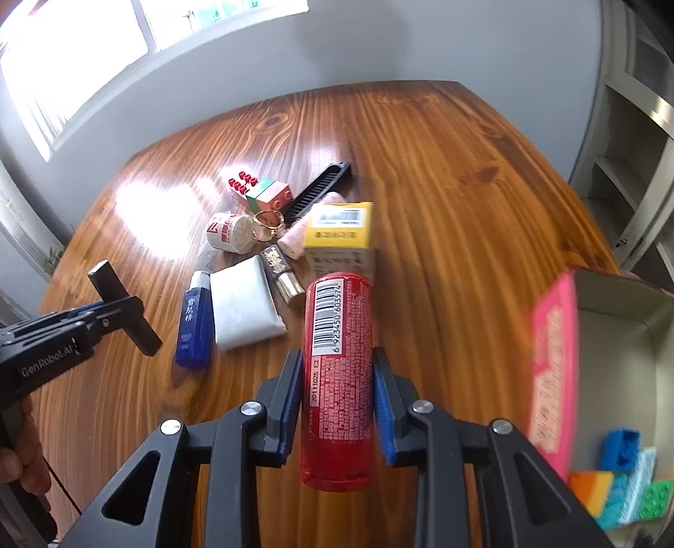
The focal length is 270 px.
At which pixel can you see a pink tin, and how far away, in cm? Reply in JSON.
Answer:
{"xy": [556, 370], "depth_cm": 11.5}

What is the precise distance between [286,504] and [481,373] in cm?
16.1

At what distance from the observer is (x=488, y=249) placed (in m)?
0.217

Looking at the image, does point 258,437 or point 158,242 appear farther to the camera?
point 158,242

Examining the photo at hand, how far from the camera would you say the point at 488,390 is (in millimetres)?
152

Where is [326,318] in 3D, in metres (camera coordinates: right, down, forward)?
(-0.004, 0.018, 0.106)

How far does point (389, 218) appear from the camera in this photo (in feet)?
0.835

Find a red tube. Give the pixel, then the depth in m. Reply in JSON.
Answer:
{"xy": [338, 339], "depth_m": 0.101}

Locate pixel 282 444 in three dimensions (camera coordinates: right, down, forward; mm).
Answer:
(-16, 49, 66)

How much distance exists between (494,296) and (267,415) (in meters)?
0.190

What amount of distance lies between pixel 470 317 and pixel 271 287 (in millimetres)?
161

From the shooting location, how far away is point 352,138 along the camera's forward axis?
1.180ft

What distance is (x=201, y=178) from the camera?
0.376 meters

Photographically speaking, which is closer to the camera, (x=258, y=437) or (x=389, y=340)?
(x=258, y=437)

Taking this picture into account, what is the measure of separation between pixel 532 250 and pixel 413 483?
22.1cm

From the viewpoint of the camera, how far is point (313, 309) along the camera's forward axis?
0.366ft

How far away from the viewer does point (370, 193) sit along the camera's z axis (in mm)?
280

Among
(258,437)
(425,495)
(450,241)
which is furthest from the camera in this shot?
(450,241)

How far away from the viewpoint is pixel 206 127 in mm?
545
